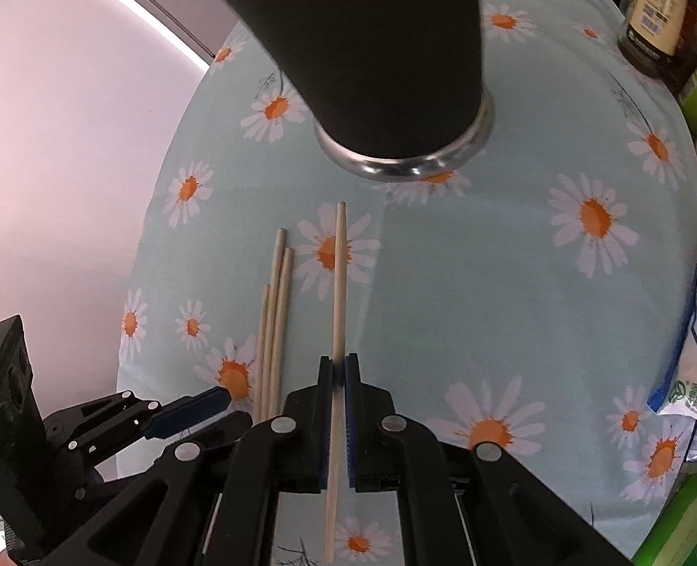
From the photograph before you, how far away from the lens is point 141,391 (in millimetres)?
213

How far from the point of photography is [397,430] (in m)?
0.075

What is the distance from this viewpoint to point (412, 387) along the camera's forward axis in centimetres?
14.9

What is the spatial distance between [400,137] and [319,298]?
99 mm

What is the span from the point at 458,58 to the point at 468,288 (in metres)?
0.110

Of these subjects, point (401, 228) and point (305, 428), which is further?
point (401, 228)

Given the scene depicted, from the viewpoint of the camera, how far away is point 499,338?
0.457 ft

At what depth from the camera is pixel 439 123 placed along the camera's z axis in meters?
0.132

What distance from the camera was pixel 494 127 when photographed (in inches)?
6.11

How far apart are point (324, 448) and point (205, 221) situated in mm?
195

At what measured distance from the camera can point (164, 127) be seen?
117.3 cm

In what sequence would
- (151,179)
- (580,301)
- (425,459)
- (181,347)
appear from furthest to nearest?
(151,179)
(181,347)
(580,301)
(425,459)

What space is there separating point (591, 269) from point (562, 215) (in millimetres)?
34

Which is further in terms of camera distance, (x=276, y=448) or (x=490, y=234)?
(x=490, y=234)

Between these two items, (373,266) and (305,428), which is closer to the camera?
(305,428)

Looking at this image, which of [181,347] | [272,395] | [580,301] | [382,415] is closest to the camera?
[382,415]

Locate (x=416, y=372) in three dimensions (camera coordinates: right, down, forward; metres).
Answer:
(0.035, 0.045, 0.150)

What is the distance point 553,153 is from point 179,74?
1703mm

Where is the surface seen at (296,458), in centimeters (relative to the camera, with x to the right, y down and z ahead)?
(-1.3, 4.6, 7.0)

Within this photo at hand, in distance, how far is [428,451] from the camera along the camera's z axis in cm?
6.6

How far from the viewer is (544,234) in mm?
138

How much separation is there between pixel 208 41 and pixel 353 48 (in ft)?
5.340

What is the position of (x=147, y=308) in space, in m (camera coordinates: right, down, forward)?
(-0.172, 0.021, 0.222)
